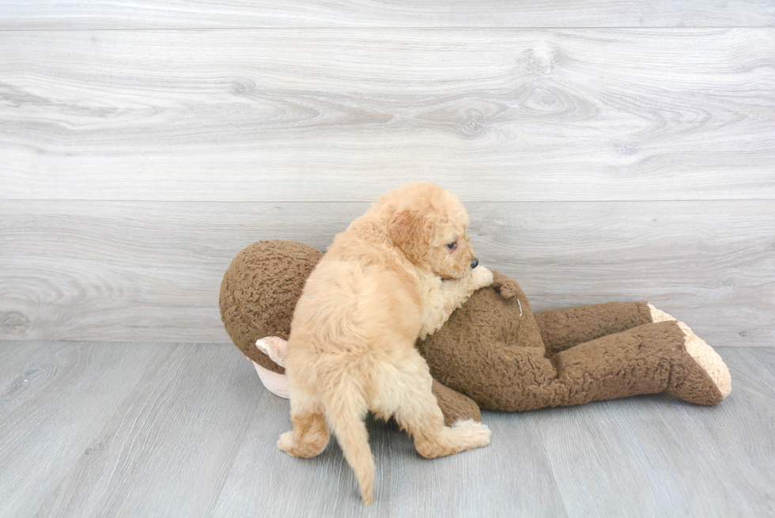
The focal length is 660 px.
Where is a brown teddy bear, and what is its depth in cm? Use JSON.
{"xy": [493, 343], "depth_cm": 84.1}
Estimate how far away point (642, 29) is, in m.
0.893
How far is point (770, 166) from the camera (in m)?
0.933
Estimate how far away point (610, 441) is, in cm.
79.4
